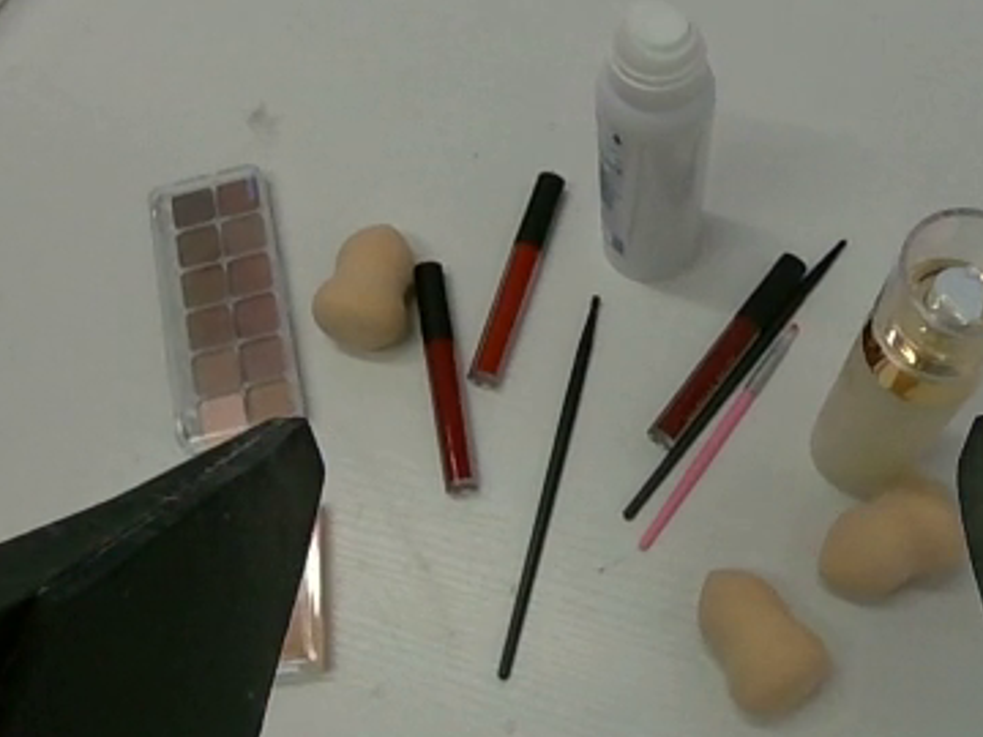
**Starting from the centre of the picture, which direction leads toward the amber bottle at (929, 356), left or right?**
right

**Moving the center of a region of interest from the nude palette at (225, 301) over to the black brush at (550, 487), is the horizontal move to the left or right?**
right

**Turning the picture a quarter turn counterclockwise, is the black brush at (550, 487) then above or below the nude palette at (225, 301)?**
above

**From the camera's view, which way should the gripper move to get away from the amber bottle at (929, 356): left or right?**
left

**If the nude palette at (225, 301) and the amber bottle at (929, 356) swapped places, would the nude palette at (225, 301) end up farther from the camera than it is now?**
no

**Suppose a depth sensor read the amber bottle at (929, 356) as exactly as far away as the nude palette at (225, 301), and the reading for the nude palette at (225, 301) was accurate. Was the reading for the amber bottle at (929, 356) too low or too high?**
too high

